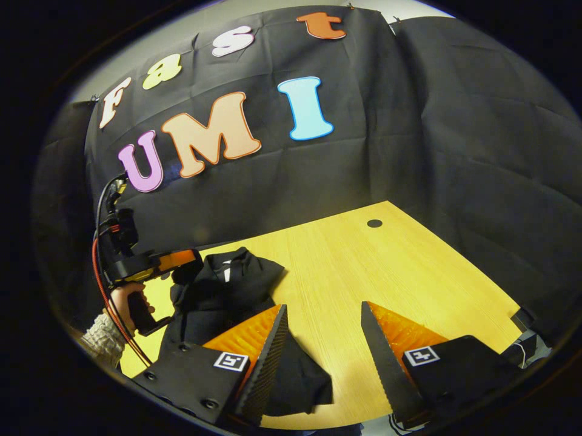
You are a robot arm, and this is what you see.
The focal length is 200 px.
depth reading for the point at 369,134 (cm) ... 65
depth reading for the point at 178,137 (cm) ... 64
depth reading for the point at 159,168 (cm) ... 69
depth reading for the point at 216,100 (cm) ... 59
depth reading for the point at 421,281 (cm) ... 34
